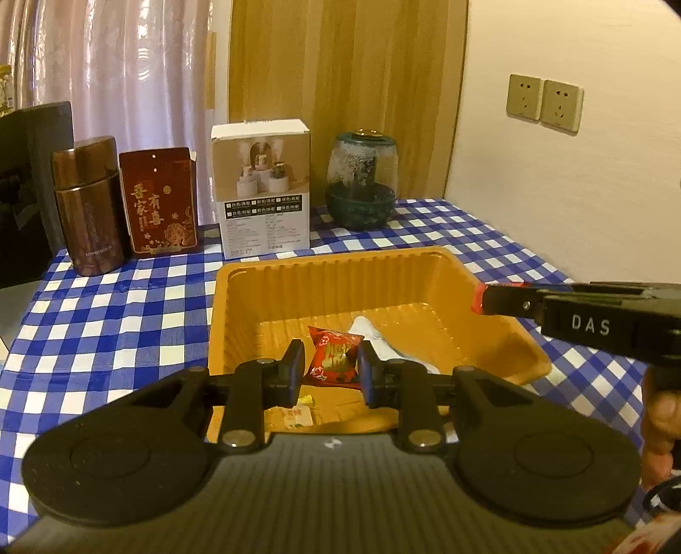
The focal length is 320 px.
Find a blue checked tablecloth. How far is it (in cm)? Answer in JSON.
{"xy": [106, 307], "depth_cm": 33.1}
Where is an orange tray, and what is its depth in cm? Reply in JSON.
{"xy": [239, 294], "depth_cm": 32.5}
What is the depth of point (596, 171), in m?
0.372
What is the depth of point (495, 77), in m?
0.513
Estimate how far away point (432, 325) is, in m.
0.356
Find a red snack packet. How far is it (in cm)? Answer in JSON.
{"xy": [334, 356], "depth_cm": 14.5}
